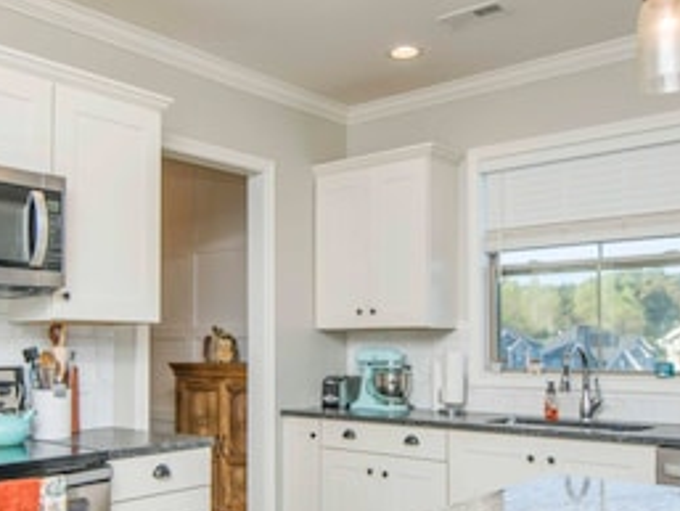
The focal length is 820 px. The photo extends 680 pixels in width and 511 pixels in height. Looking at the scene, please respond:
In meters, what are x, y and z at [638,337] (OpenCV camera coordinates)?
(1.38, 0.40, 4.03)

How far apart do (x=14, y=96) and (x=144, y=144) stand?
0.60 metres

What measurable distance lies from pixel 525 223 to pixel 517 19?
3.47ft

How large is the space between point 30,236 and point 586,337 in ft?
8.82

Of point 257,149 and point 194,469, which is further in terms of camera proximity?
point 257,149

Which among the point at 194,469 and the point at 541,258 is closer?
the point at 194,469

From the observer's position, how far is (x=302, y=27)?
3.83m

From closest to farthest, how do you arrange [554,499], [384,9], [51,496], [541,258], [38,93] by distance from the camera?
[554,499], [51,496], [38,93], [384,9], [541,258]

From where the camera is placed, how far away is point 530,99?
4417 mm

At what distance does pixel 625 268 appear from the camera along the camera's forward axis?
4.11 meters

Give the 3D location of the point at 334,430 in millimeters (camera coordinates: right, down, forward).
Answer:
(-36, 904, 4201)

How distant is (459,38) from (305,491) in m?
2.36

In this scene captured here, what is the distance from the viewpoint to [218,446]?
16.6 ft

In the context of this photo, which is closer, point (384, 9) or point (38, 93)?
point (38, 93)

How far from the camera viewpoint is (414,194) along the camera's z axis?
14.3 ft

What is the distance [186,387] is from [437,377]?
1765 millimetres

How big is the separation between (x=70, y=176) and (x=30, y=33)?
0.72 m

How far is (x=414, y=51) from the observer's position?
4.16m

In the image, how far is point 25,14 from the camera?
3323 millimetres

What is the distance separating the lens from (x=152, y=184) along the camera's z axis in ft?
11.1

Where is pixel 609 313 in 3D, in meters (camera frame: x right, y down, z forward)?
(1.27, 0.29, 4.12)

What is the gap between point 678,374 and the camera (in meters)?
3.88

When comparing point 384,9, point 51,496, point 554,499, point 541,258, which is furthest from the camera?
point 541,258
